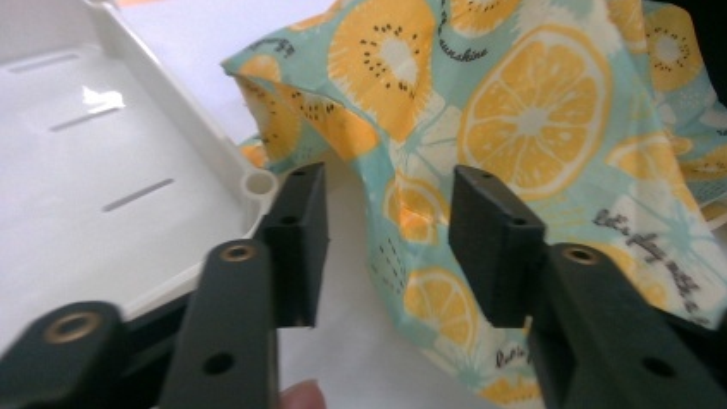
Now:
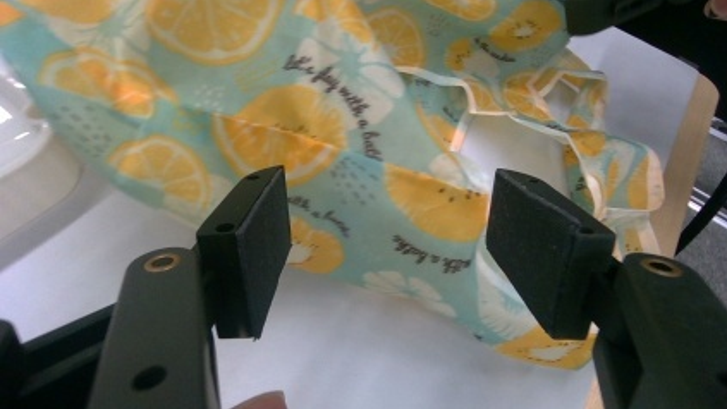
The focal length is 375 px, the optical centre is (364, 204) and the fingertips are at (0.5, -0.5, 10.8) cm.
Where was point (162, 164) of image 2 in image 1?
[441, 302]
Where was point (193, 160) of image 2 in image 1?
[465, 297]
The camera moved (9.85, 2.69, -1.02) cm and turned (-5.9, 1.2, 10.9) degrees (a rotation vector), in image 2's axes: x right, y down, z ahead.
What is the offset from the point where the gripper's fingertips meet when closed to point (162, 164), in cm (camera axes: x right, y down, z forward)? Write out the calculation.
Match in image 1: (441, 302)
Lens distortion: small
Without the rotation = (441, 302) rotated by (5.9, -1.2, -10.9) degrees = (445, 247)
Shift in x = 445 - 162 = 283 px
Pixels from centre = 445 - 364 = 81 px
Depth = (focal length * move right - pixels from centre * move ahead) / shift = (375 * 9.85 - 81 * (-1.02)) / 283 = (3693.75 - (-82.62)) / 283 = 3776.37 / 283 = 13.3 cm
Right of the camera = (x - centre x) * depth / focal length = (162 - 364) * 13.3 / 375 = -7.2 cm
Down from the camera = (y - centre y) * depth / focal length = (164 - 204) * 13.3 / 375 = -1.4 cm
Offset = (right, down, depth) - fingertips = (-7.2, -1.4, 13.3) - (0.5, -0.5, 10.8) = (-7.7, -0.9, 2.5) cm
Between the fingers? no
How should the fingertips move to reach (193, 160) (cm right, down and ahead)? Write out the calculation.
Match in image 1: (465, 297)
Lens distortion: small
Without the rotation = (465, 297) rotated by (5.9, -1.2, -10.9) degrees = (467, 237)
Shift in x = 467 - 193 = 274 px
Pixels from centre = 467 - 364 = 103 px
Depth = (focal length * move right - pixels from centre * move ahead) / shift = (375 * 9.85 - 103 * (-1.02)) / 274 = (3693.75 - (-105.06)) / 274 = 3798.81 / 274 = 13.9 cm
Right of the camera = (x - centre x) * depth / focal length = (193 - 364) * 13.9 / 375 = -6.3 cm
Down from the camera = (y - centre y) * depth / focal length = (160 - 204) * 13.9 / 375 = -1.6 cm
Offset = (right, down, depth) - fingertips = (-6.3, -1.6, 13.9) - (0.5, -0.5, 10.8) = (-6.8, -1.1, 3.1) cm
Between the fingers? no
